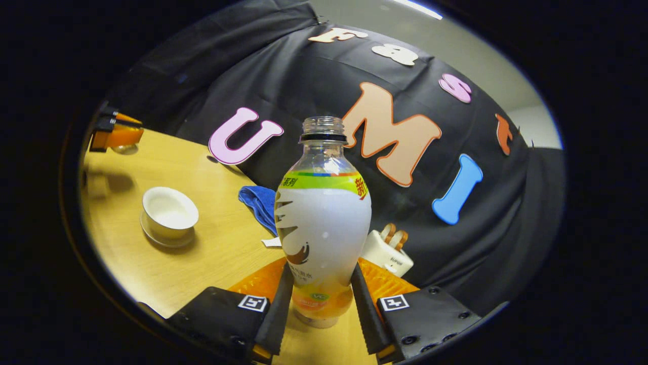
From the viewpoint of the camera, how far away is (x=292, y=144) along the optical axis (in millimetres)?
648

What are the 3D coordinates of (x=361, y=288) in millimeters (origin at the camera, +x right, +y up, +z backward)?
(24, -75, -84)

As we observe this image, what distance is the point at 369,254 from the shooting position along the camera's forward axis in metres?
0.35

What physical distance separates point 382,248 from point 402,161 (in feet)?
1.24

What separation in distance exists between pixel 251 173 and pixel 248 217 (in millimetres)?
357

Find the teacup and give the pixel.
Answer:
[169,213]

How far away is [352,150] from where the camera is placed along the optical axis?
1.880 feet

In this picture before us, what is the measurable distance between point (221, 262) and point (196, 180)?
0.31 metres

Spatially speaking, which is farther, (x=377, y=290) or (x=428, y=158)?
(x=428, y=158)

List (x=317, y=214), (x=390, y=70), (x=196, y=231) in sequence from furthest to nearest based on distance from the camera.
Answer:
(x=390, y=70), (x=196, y=231), (x=317, y=214)

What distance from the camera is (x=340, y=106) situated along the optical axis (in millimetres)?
569

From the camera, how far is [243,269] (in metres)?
0.23

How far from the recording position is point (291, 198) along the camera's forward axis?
0.08m

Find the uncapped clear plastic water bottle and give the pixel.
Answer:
(323,223)

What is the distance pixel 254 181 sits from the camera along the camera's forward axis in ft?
2.31

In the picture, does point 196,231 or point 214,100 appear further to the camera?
point 214,100

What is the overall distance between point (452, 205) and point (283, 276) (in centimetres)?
77.4

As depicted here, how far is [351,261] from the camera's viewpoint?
9.6cm

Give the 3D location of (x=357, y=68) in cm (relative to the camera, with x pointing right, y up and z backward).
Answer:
(15.0, 60.0, -54.4)
